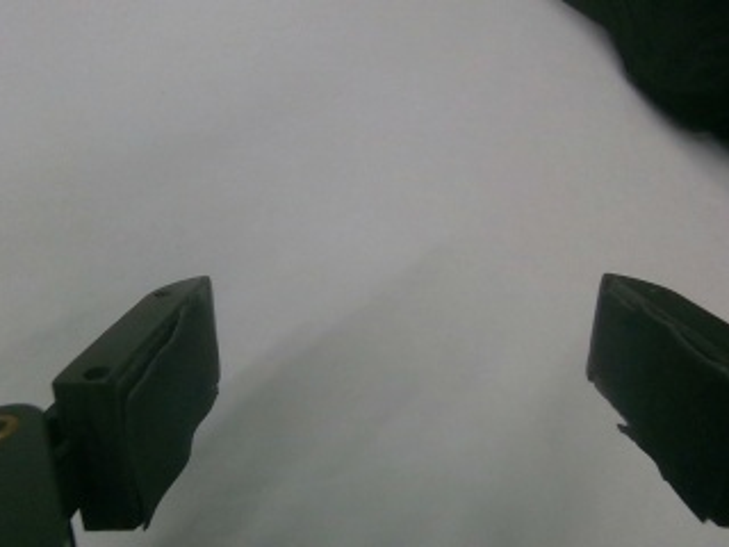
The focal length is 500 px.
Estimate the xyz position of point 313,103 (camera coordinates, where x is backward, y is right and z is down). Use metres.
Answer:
(-0.182, -0.019, -0.063)

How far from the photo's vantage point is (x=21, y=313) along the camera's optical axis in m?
0.124

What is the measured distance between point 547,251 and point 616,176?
5.6cm

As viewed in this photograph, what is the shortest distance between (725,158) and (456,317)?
0.533ft

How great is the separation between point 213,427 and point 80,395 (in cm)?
6.4

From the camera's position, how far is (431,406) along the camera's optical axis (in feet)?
0.444

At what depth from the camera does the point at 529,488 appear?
13.0 centimetres

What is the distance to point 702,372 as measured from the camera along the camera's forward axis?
2.81 inches

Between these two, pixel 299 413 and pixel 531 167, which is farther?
pixel 531 167

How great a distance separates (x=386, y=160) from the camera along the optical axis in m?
0.176

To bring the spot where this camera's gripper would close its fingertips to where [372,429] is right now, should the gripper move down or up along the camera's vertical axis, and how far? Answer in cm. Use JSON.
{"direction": "down", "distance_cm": 3.3}

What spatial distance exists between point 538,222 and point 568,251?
14mm

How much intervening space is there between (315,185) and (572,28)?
17.1 centimetres

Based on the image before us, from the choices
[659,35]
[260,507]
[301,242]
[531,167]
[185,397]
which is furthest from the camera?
[659,35]

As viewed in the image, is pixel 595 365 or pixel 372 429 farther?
pixel 372 429

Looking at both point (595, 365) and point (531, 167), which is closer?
point (595, 365)

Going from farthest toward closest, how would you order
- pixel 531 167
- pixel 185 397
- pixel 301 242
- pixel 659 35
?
pixel 659 35 > pixel 531 167 > pixel 301 242 > pixel 185 397

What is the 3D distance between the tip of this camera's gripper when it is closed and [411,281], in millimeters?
41

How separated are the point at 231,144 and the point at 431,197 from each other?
0.070m

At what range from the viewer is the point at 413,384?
138mm

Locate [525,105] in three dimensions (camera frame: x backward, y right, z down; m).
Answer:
(-0.207, 0.067, -0.070)

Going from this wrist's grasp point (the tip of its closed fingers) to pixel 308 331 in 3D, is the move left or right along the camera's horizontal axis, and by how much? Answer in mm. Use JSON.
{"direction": "left", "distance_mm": 23}

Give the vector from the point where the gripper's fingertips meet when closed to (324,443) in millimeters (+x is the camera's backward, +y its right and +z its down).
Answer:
(-11, -18, 35)

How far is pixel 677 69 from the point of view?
22.3 cm

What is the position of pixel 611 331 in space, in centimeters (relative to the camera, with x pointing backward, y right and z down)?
(-9.0, 4.5, 1.1)

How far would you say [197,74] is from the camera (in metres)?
0.177

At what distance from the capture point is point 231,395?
12.5 cm
